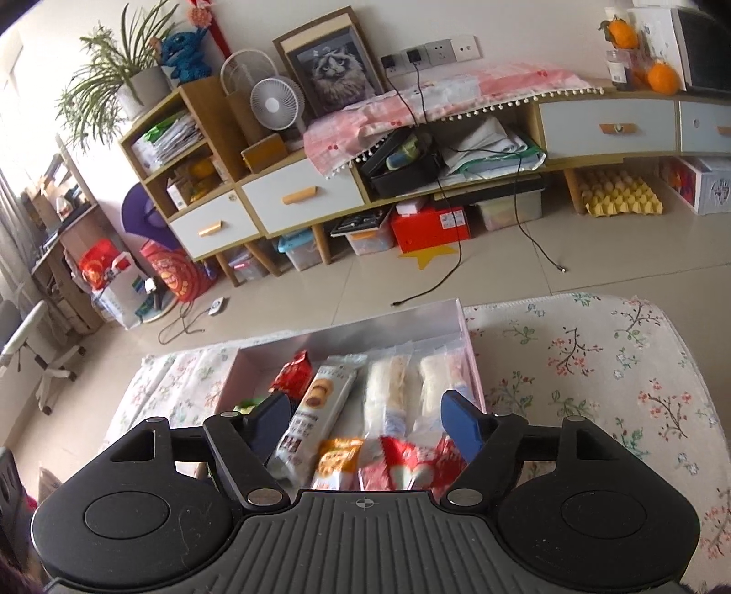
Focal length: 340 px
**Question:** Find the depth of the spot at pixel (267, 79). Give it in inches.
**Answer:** 32.4 inches

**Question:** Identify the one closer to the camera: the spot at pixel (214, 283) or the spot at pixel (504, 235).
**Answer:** the spot at pixel (504, 235)

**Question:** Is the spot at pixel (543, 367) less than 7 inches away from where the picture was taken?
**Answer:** no

